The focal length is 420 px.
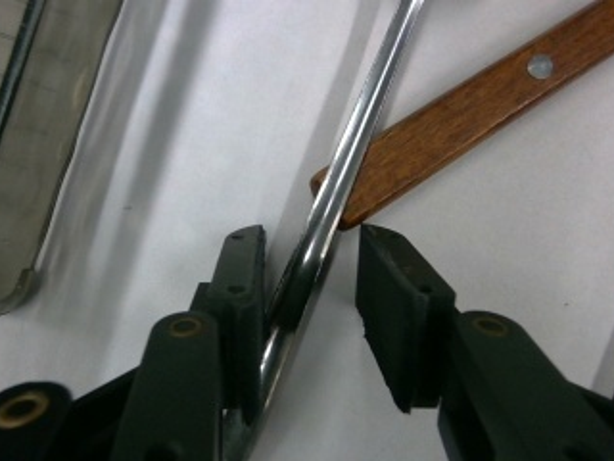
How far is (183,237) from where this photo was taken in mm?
109

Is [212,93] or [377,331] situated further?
[212,93]

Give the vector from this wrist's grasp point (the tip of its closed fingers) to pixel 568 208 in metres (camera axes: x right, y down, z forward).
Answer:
(0.068, -0.014, 0.001)

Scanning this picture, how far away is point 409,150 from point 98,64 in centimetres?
8.3

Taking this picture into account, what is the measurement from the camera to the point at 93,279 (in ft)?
0.35

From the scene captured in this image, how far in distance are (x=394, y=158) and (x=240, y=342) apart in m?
0.06

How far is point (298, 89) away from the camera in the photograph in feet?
0.36

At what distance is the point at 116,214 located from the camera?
10.8cm

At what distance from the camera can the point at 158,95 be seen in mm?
108

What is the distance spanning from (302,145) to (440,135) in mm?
34

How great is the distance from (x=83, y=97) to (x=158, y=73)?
0.79 inches

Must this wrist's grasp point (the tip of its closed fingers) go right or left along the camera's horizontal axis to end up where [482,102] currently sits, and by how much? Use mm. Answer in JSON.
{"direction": "right", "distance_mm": 41}

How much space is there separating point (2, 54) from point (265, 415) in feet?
0.39

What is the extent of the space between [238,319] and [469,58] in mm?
94

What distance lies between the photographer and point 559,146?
11.5 centimetres

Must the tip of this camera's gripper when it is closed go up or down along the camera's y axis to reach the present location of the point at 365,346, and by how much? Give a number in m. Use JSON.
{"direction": "down", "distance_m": 0.023}

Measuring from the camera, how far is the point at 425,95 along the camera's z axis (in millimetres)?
113

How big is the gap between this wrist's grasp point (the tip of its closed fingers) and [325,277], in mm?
6

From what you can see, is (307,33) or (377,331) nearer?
(377,331)

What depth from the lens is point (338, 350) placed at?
0.366ft

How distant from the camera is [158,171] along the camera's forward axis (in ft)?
0.36

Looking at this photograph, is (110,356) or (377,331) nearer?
(377,331)

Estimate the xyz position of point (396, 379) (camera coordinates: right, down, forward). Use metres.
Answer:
(0.016, 0.027, 0.076)

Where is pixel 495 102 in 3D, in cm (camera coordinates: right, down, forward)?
(4.6, -3.1, 10.4)

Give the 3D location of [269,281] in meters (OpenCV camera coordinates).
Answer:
(-0.009, 0.012, 0.102)
